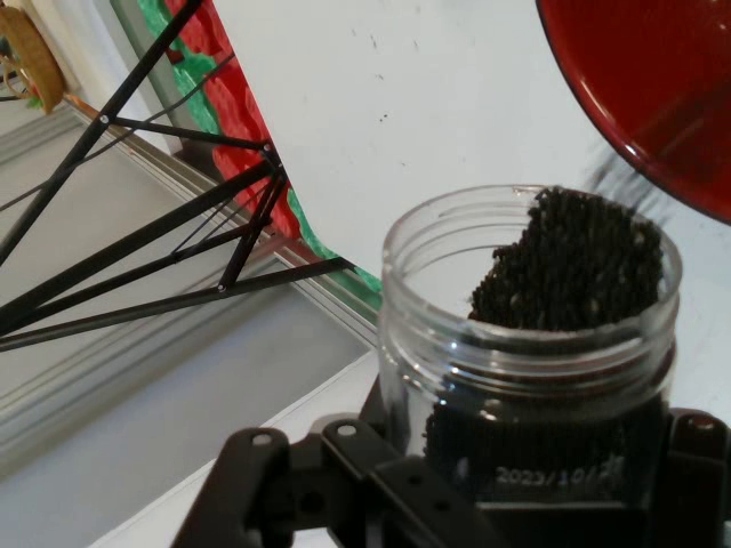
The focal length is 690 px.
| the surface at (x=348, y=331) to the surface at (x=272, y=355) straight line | 0.121 m |
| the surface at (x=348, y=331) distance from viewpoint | 1.018 m |
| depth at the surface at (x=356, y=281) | 0.985 m |
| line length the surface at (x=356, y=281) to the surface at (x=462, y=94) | 0.587 m |
